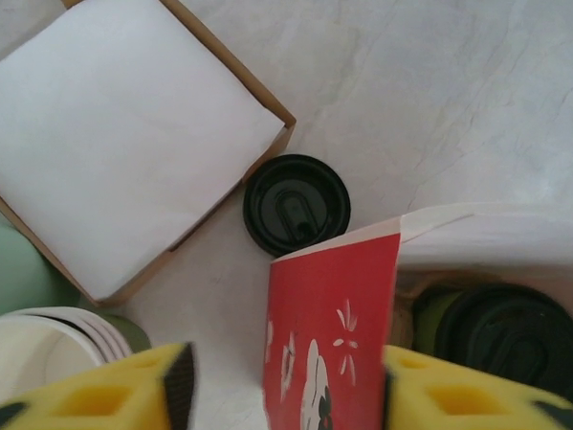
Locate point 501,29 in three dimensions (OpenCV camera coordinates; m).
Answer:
(0.236, -0.203, 0.418)

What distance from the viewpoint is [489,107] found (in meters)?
0.398

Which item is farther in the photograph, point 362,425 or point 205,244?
point 205,244

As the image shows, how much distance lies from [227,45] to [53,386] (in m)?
0.360

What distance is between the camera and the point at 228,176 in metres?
0.302

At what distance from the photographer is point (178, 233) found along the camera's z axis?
289mm

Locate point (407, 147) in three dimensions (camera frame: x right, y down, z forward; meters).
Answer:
(0.119, -0.066, 0.375)

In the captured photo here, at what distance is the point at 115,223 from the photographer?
28.3 cm

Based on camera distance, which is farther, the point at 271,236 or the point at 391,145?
the point at 391,145

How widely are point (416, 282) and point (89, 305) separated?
26.1 centimetres

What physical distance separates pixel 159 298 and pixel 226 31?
0.263 metres

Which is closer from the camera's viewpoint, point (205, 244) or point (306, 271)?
point (306, 271)

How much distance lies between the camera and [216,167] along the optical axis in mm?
302

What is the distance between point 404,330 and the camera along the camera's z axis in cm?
30.9

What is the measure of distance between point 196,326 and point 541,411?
0.287 meters

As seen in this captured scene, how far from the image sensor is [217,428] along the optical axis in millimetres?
304

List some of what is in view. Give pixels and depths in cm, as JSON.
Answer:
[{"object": "takeout coffee", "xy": [510, 340], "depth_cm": 22.2}]

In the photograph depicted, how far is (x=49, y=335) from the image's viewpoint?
23.0cm
